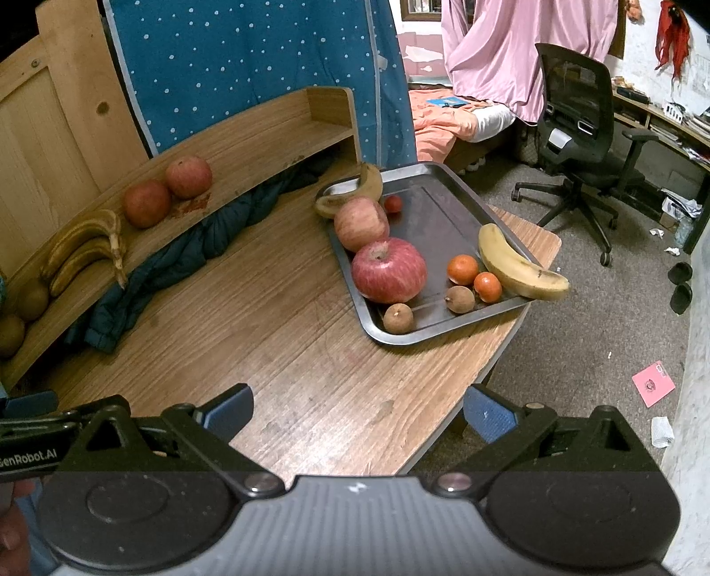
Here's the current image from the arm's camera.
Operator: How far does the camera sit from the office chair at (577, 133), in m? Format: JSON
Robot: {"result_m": 1.026}
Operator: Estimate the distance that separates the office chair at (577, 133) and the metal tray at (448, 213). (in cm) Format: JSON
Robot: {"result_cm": 119.9}
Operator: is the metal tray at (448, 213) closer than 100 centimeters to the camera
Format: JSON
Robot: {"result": true}
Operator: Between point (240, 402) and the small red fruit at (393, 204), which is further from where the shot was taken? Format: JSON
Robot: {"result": "small red fruit at (393, 204)"}
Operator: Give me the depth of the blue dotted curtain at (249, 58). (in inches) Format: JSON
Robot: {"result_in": 15.7}
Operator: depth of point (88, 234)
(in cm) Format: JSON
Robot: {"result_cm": 32.3}
